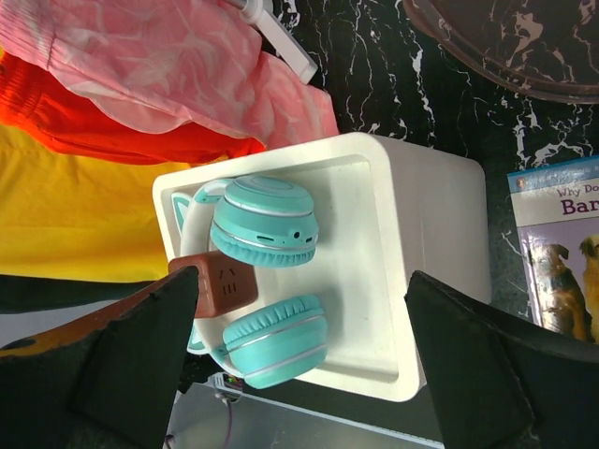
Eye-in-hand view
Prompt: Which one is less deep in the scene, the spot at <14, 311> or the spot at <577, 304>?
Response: spot at <577, 304>

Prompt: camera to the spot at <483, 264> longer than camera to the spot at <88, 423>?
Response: Yes

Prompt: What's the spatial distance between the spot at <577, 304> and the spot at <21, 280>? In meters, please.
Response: 0.720

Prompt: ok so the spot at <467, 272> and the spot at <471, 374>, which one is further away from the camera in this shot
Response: spot at <467, 272>

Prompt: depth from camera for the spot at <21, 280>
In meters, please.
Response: 0.523

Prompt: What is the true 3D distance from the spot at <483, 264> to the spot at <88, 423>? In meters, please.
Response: 0.429

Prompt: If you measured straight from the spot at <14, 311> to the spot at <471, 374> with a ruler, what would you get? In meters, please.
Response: 0.629

